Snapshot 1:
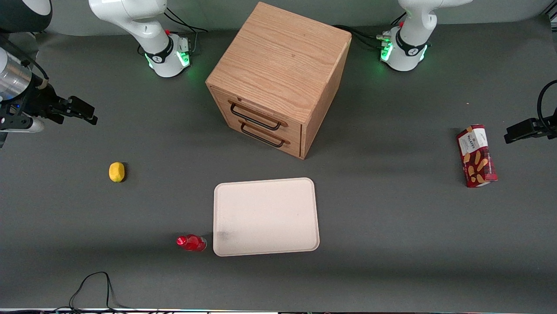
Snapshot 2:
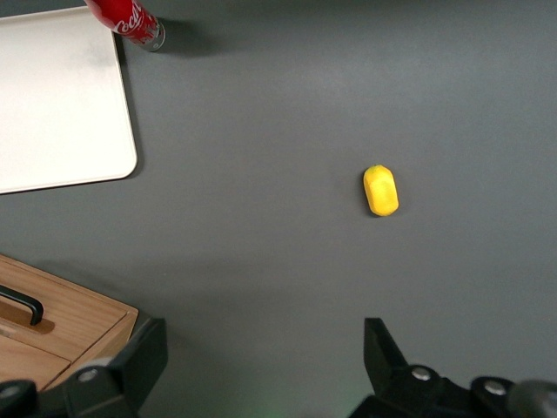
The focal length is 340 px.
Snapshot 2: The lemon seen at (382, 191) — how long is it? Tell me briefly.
It's 8.3 cm long.

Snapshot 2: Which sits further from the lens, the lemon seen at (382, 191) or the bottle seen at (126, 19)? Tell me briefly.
I think the lemon.

